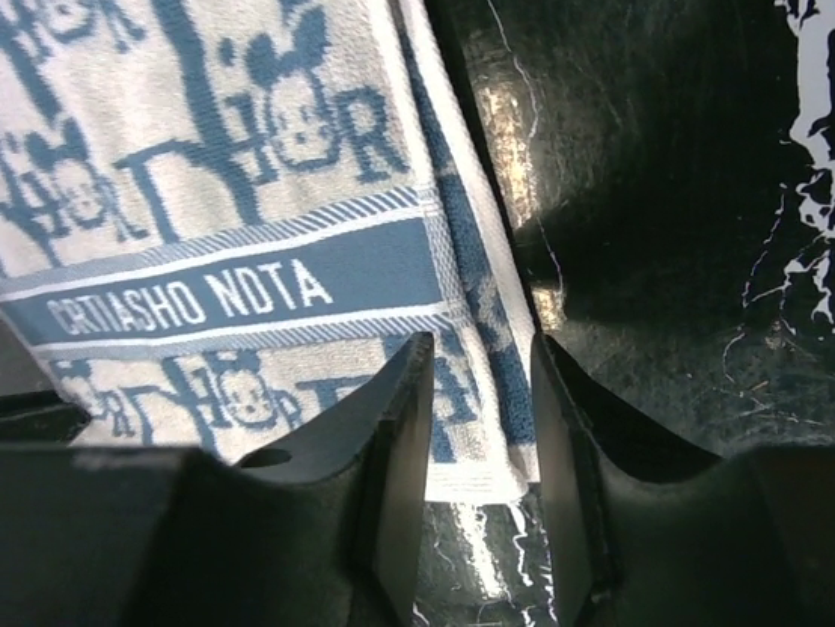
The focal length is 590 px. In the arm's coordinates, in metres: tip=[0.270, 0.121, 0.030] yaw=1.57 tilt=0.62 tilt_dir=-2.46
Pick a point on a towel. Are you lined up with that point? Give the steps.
Towel: at (246, 193)
Spot straight below the gripper: (508, 317)
Gap right in the picture: about -0.081 m
Gap up in the picture: about 0.030 m
Picture right, in the arm's axes = (cos(yaw), sin(yaw)) = (cos(1.57), sin(1.57)) = (0.001, 1.000)
Picture up, in the arm's axes = (-sin(yaw), cos(yaw)) = (-1.000, 0.001)
Move = gap right * picture right + gap up * picture up = -0.081 * (0.001, 1.000) + 0.030 * (-1.000, 0.001) = (-0.030, -0.081) m
New position = tip + move = (0.270, 0.121) + (-0.030, -0.081) = (0.240, 0.040) m
Length of the move = sqrt((-0.030)^2 + (-0.081)^2) = 0.086 m
Lined up (within 0.02 m)? 0.086 >= 0.02, so no
